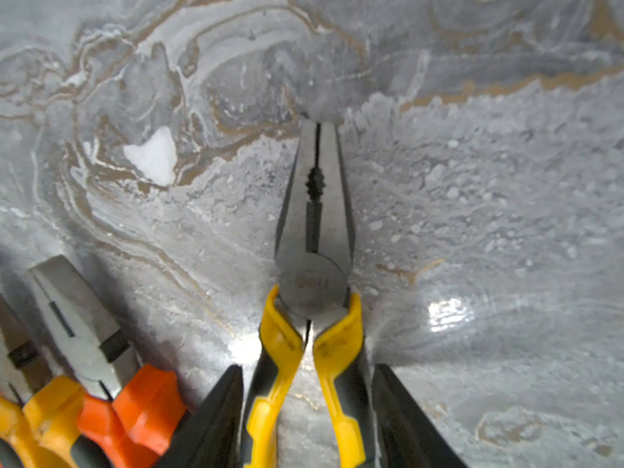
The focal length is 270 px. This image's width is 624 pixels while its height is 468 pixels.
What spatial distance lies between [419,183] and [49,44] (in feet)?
0.430

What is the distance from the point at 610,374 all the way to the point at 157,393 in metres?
0.165

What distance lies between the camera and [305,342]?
0.089 m

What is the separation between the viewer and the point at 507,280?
3.34 inches

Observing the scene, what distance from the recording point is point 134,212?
0.103m

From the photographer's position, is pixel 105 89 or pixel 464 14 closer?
pixel 464 14

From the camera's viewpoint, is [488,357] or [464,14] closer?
[464,14]

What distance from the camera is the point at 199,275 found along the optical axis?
0.105 metres

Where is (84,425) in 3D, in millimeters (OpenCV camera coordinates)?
(-99, 78, 118)

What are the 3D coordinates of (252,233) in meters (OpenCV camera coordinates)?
(-0.021, 0.000, 0.096)

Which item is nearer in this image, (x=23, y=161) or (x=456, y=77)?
(x=456, y=77)

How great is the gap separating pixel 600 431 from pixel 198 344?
150mm

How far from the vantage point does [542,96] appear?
7.0cm

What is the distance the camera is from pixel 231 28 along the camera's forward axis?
0.078m

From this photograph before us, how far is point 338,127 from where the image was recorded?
81mm

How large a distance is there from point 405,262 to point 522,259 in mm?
34

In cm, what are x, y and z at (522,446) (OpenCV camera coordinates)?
(7.8, 7.3, 10.1)

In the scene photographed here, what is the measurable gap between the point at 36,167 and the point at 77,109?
0.106 ft

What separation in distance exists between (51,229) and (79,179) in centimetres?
2.9

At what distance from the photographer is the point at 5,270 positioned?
0.126m

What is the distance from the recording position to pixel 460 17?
0.068 meters
